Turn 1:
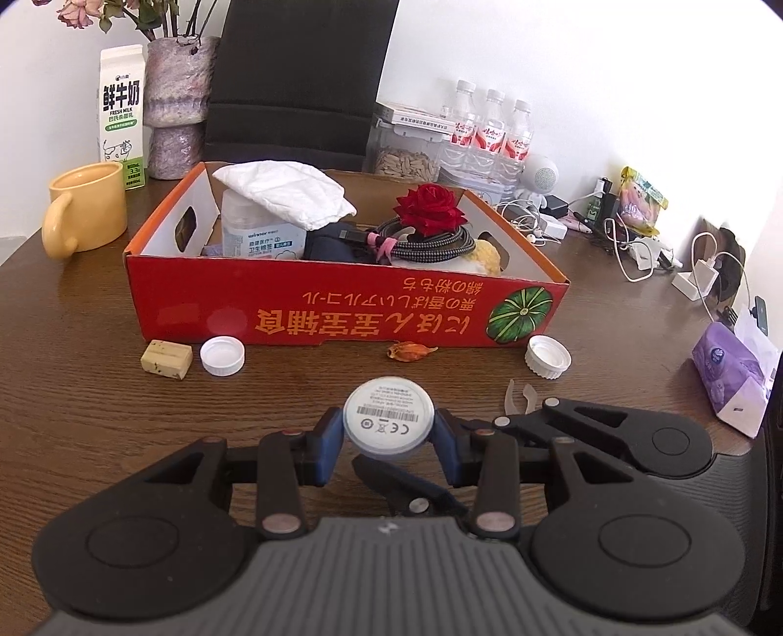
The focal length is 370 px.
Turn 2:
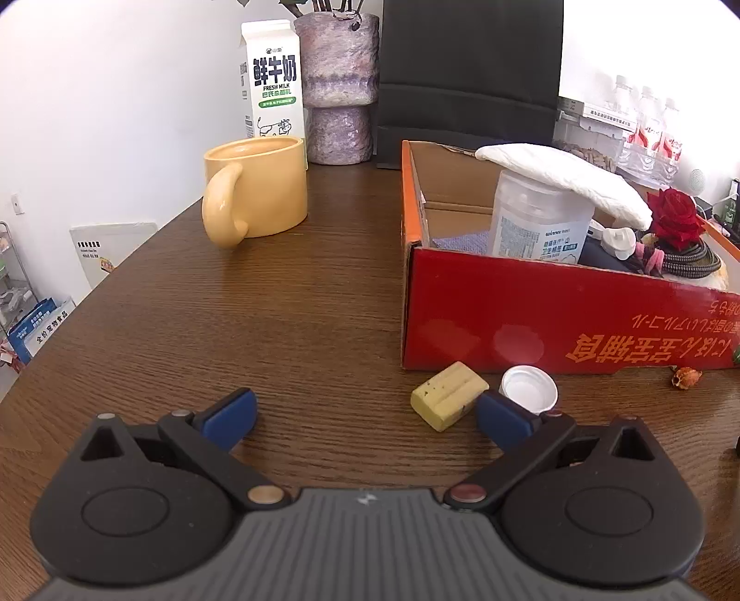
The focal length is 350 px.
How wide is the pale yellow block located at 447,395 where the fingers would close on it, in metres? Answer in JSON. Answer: {"estimate_m": 0.023}
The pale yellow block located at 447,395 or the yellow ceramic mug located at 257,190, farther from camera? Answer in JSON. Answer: {"estimate": "yellow ceramic mug"}
